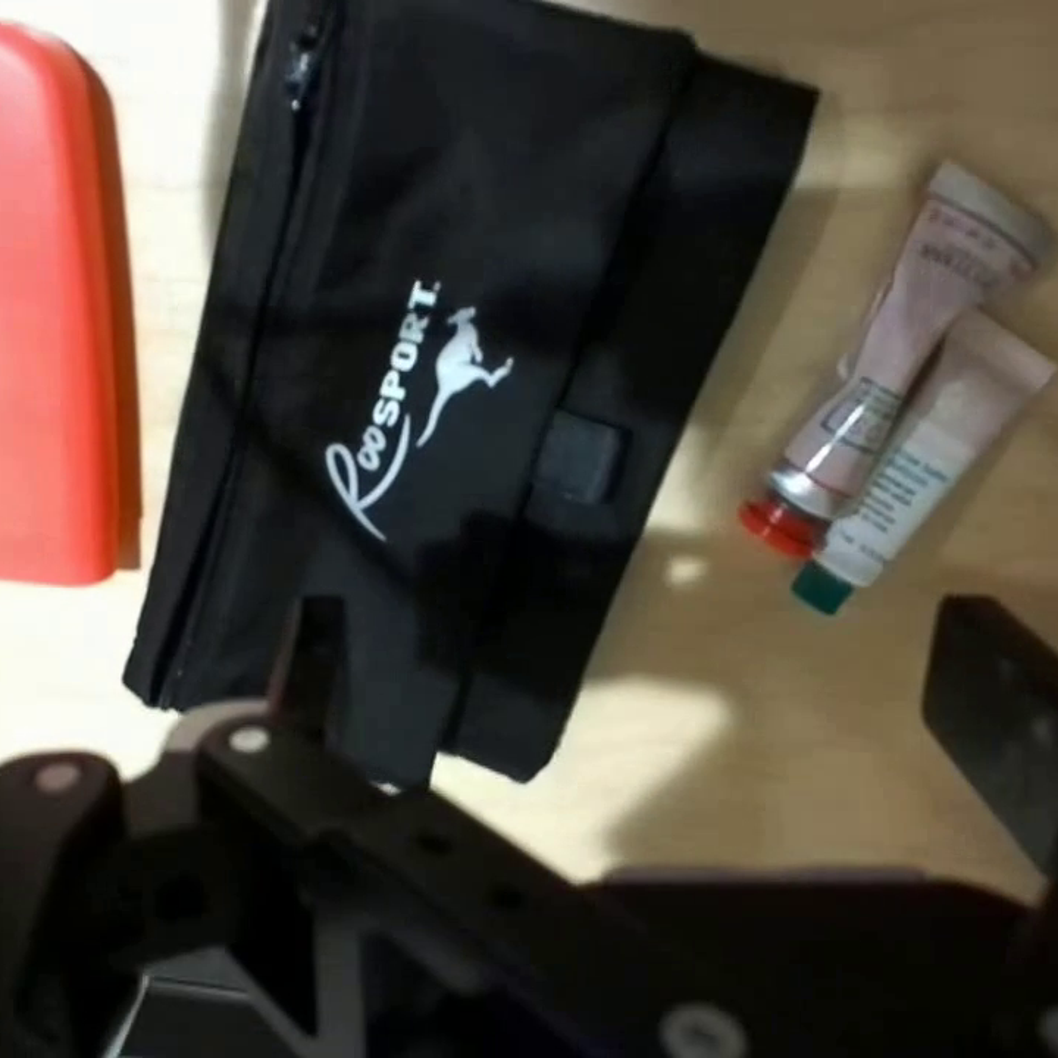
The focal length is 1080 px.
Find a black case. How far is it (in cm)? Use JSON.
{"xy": [517, 171], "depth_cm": 20.2}
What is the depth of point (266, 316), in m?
0.22
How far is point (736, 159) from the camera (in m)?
0.20
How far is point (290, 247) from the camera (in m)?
0.21
